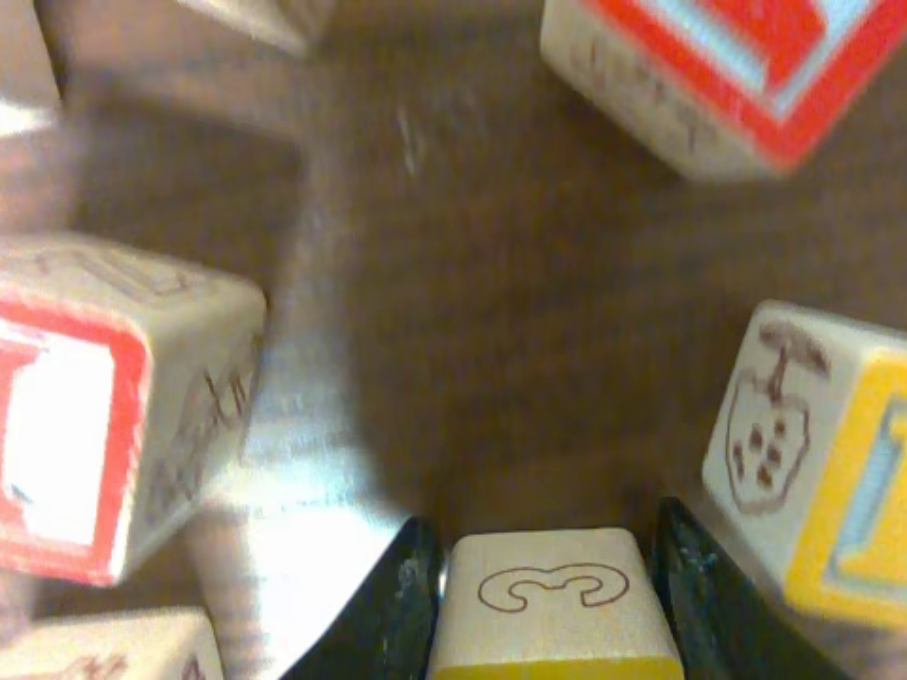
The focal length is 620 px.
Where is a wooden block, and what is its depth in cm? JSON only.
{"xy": [554, 616], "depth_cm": 7.4}
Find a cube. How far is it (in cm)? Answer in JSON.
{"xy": [142, 645], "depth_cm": 9.4}
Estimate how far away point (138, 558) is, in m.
0.07
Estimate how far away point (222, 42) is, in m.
0.08
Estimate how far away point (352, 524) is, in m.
0.10
